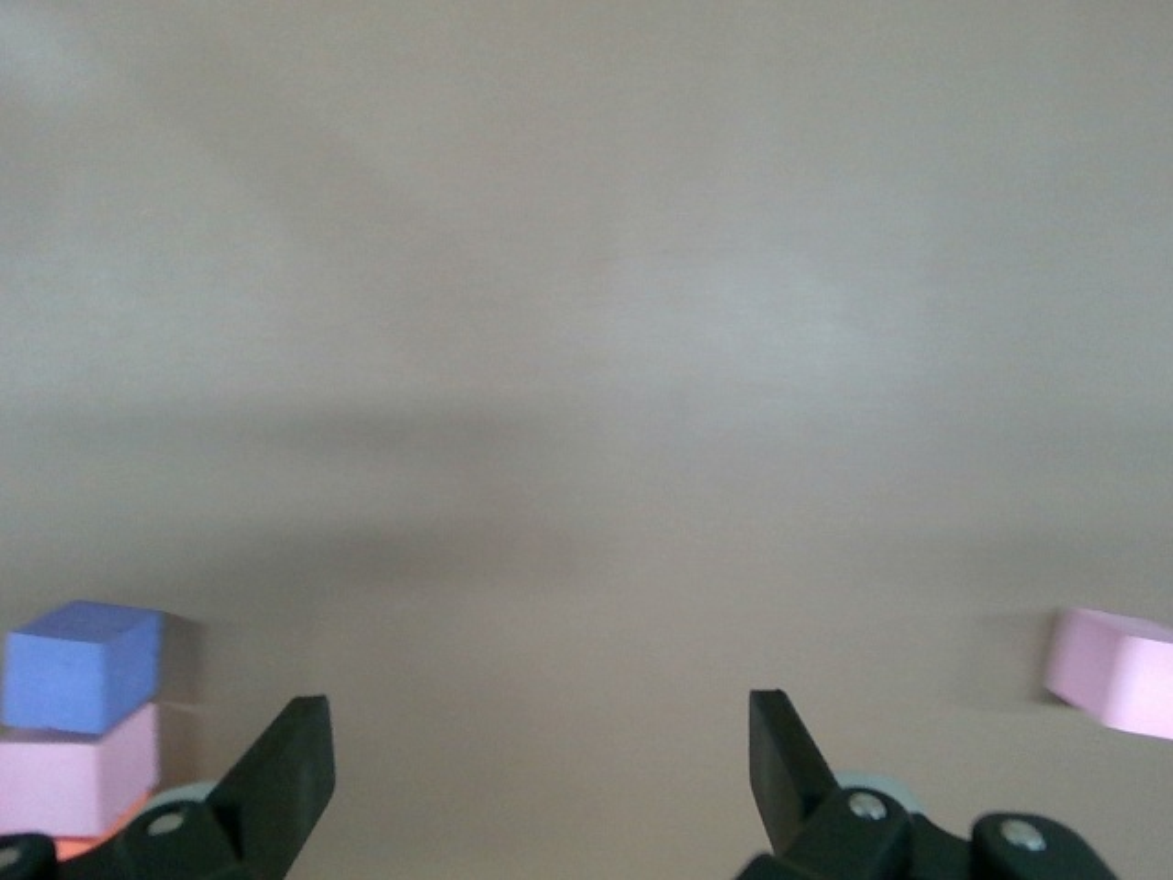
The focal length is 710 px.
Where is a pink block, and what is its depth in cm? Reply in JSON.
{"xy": [1109, 668], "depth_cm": 45.5}
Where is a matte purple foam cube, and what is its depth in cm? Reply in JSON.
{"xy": [79, 664], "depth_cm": 42.4}
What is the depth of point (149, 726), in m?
0.484
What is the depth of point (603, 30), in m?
0.447
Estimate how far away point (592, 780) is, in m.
0.505
